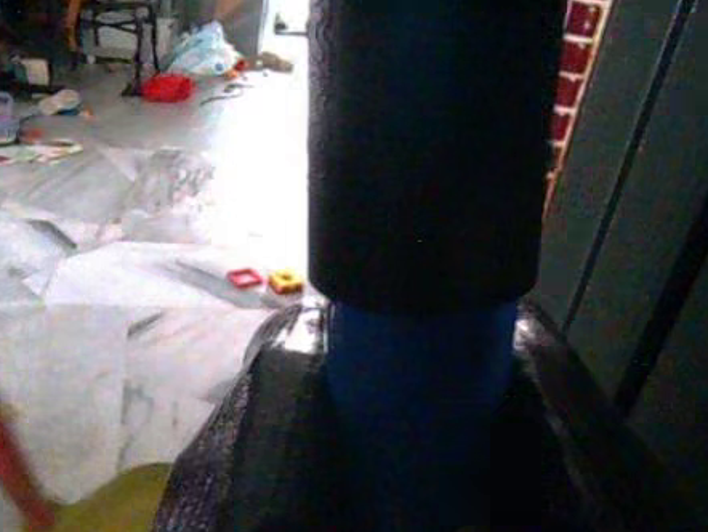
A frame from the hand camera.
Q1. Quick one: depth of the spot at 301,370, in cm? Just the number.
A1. 6.9

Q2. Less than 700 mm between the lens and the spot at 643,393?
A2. Yes

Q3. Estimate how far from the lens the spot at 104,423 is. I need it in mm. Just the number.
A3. 1123

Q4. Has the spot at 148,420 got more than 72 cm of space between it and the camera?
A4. Yes

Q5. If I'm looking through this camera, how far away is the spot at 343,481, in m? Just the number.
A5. 0.070

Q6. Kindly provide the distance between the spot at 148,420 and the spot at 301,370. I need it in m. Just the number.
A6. 1.161

